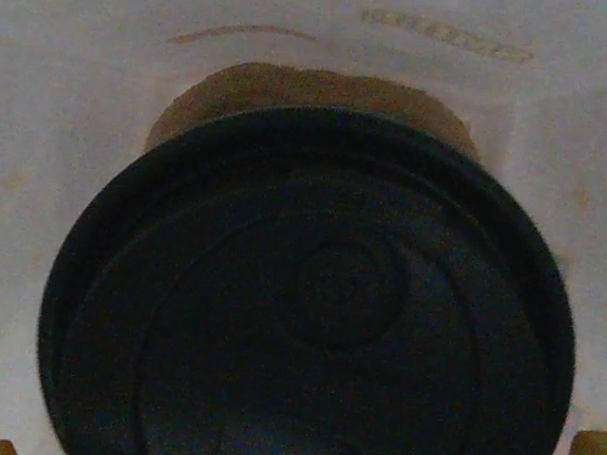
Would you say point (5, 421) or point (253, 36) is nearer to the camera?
point (253, 36)

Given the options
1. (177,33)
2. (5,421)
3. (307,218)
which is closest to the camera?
(307,218)

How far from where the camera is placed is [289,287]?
3.19 inches

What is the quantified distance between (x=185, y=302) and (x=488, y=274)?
4.4cm

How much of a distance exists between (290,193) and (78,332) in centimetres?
3.8

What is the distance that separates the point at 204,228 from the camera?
8.0 cm

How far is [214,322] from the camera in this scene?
0.268ft

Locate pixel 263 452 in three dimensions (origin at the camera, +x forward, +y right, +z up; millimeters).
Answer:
(86, -6, -35)

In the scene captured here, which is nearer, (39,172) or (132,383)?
(132,383)

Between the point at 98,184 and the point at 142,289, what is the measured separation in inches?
6.30

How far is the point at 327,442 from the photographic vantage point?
8.5cm

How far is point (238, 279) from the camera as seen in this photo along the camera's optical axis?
8.1 cm

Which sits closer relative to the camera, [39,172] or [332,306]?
[332,306]

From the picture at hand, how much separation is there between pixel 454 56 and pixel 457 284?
0.167 metres

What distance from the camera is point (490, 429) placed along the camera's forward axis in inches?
3.36

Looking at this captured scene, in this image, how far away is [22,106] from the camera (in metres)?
0.219

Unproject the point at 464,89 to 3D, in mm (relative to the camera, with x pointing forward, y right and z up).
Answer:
(232, 64, 55)

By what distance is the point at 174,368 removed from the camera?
0.083 m

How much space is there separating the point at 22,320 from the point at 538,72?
23.8 cm

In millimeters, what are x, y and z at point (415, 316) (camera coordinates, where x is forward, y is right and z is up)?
(82, 16, -13)

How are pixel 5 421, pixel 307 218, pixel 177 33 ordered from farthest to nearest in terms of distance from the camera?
pixel 5 421 → pixel 177 33 → pixel 307 218

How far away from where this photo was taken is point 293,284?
0.266 feet

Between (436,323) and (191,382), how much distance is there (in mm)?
38
